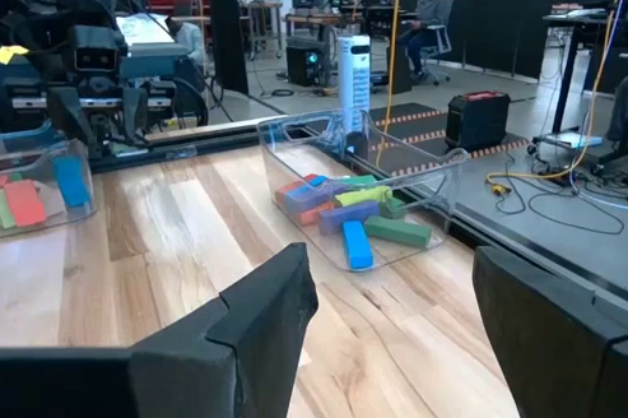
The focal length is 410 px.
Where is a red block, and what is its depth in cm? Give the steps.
Location: (27, 208)
Edges: (18, 181), (32, 223)
Apparent span = sqrt((32 - 18)**2 + (223 - 181)**2) = 44 px
Real span ~ 5.5 cm
Distance = focal length * real span / apparent span = 410 * 5.5 / 44 = 51.2 cm
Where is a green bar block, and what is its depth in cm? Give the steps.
Location: (395, 231)
Edges: (364, 224), (429, 238)
Apparent span = sqrt((429 - 364)**2 + (238 - 224)**2) = 66 px
Real span ~ 7.8 cm
Distance = focal length * real span / apparent span = 410 * 7.8 / 66 = 48.5 cm
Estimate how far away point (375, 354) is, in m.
0.33
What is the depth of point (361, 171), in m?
0.65
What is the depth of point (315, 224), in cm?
50.7
